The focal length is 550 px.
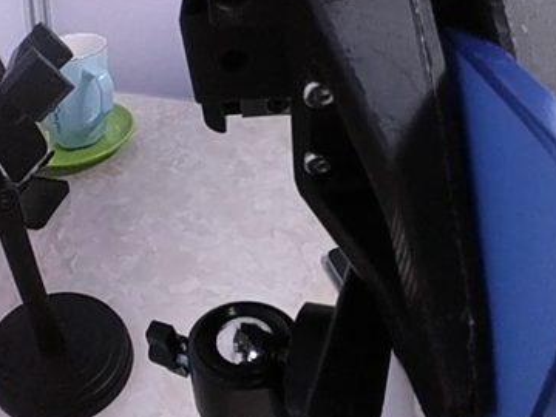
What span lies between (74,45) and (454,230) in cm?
57.4

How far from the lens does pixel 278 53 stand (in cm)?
10.6

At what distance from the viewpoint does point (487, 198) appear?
6.4cm

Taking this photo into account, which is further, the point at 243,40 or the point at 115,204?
the point at 115,204

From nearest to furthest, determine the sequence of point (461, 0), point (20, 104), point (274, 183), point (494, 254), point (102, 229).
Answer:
1. point (494, 254)
2. point (461, 0)
3. point (20, 104)
4. point (102, 229)
5. point (274, 183)

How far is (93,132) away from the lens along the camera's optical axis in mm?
573

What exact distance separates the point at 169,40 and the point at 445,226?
73.4 cm

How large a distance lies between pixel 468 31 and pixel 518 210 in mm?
43

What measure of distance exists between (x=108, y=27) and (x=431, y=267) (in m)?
0.78

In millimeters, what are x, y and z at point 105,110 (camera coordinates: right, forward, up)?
(-187, 565, 105)

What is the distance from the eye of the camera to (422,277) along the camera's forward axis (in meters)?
0.07

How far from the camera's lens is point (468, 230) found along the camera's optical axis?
67 mm

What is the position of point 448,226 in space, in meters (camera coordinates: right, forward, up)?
(0.022, 0.068, -0.002)

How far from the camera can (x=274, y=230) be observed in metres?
0.50

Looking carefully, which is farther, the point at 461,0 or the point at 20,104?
the point at 20,104

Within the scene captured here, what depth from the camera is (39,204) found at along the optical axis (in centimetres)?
50.0

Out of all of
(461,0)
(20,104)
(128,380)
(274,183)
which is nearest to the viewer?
(461,0)

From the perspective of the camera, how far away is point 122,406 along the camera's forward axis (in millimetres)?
340

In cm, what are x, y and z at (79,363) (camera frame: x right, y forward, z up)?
(-13.9, 35.0, -10.4)

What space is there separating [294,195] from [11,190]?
1.015 feet

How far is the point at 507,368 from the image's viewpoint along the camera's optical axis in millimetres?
58
